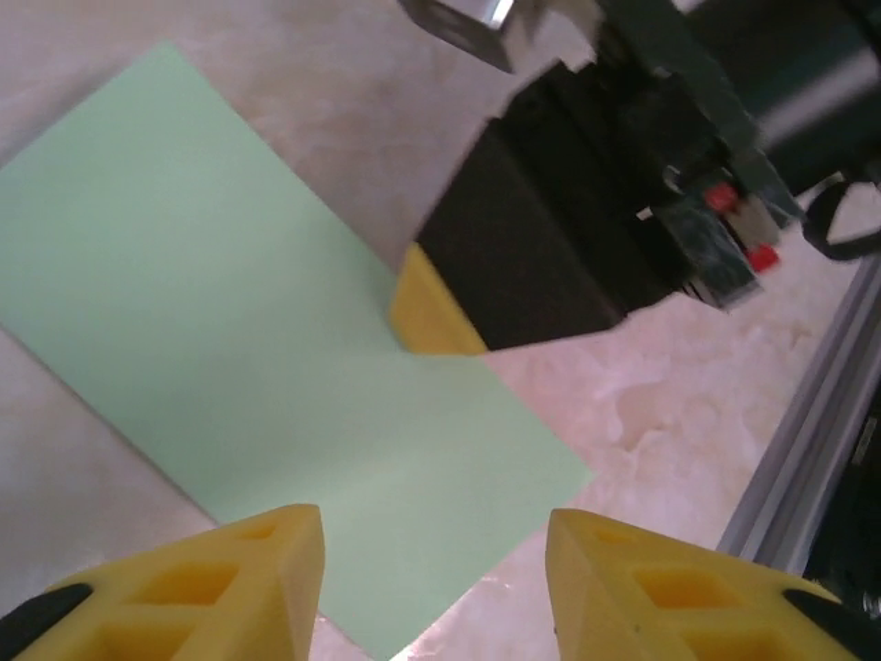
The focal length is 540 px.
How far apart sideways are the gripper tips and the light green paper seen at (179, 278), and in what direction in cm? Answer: 8.9 left
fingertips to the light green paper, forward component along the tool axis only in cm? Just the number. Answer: 10.6
